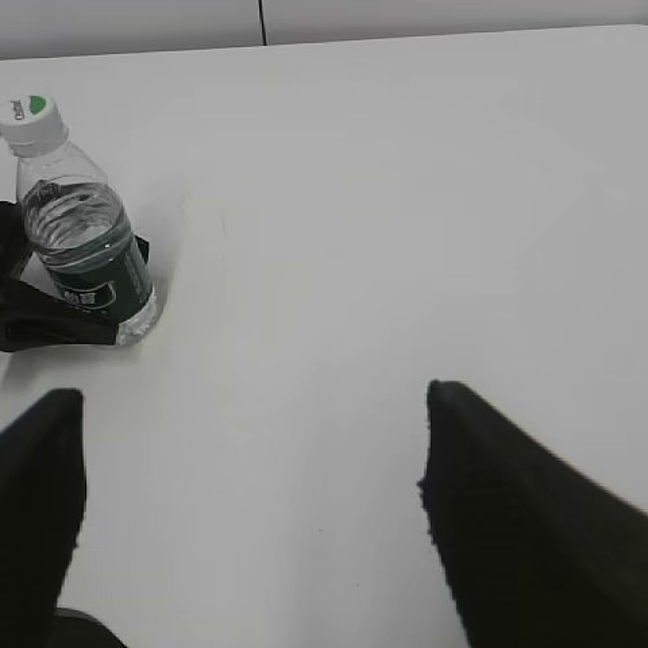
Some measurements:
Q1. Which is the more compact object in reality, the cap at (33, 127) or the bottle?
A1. cap

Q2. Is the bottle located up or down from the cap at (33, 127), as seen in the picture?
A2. down

